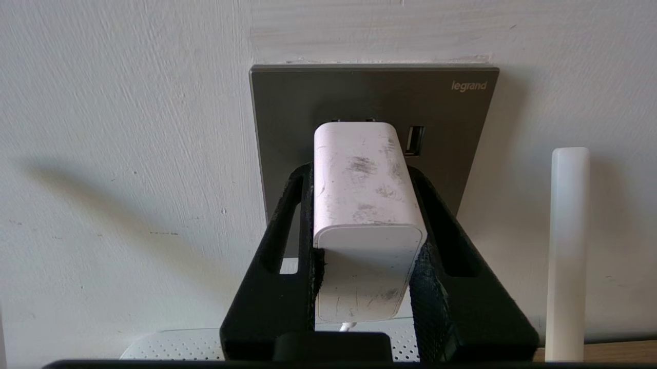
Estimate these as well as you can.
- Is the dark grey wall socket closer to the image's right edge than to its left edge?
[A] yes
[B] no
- A
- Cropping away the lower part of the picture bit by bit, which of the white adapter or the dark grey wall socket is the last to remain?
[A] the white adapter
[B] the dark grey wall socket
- B
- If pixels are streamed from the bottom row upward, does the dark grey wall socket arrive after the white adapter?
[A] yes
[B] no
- A
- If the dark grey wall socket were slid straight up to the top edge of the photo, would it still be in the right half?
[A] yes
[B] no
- A
